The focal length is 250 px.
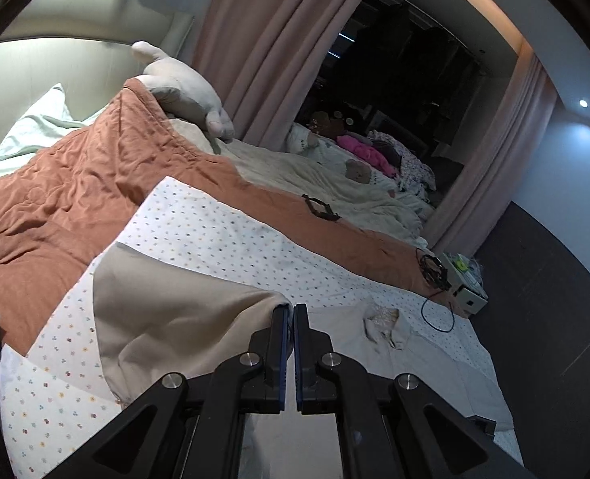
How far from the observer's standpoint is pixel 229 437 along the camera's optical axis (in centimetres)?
4.4

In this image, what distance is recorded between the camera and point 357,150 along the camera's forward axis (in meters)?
1.50

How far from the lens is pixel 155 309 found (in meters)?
0.14

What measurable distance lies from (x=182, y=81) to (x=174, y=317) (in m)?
0.76

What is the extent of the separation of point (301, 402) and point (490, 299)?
2.04 metres

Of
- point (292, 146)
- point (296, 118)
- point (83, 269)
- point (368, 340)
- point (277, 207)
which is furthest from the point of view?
point (296, 118)

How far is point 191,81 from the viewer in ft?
2.08

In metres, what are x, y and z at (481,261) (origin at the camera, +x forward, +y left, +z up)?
(1.607, -1.530, -0.163)

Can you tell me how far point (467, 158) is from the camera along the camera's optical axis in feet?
5.52

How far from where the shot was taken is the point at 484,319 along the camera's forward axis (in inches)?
54.94

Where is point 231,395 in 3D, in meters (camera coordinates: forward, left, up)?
(0.059, 0.018, -0.044)

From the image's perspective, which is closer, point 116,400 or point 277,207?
point 116,400

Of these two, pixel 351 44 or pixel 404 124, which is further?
pixel 404 124

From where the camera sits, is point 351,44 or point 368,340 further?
point 351,44

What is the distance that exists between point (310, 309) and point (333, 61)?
5.849ft

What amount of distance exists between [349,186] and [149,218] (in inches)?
35.63

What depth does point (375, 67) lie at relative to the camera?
4.628ft

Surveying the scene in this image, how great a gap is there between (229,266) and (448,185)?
1.77m

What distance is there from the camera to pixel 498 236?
1.51 meters

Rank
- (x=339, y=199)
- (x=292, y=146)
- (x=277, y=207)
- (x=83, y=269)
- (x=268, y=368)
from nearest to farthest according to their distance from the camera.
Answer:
1. (x=268, y=368)
2. (x=83, y=269)
3. (x=277, y=207)
4. (x=339, y=199)
5. (x=292, y=146)

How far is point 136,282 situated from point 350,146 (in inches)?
62.52

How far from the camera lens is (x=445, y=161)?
1784mm

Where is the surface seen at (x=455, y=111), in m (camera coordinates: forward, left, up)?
(1.427, -1.230, 0.986)
